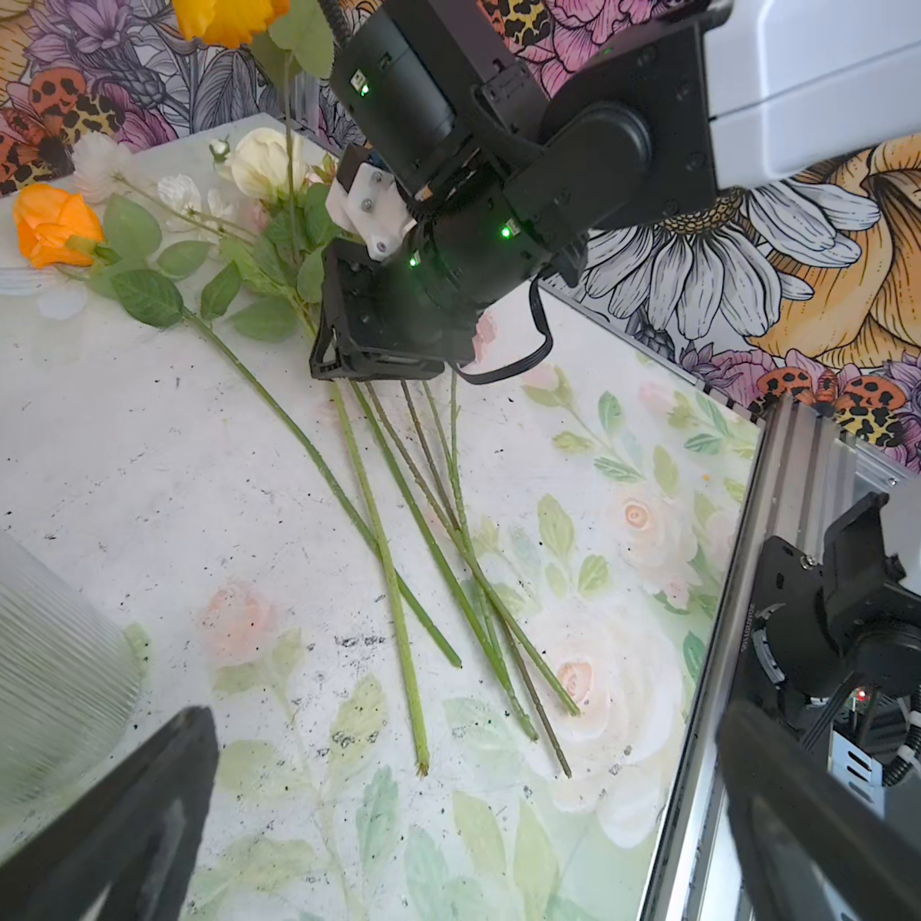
how far forward along the gripper's pointing direction is the fuzzy pale green stem at pixel (x=485, y=638) relative to the finger tips
No need to be exact. Don't use digits.

Nineteen centimetres.

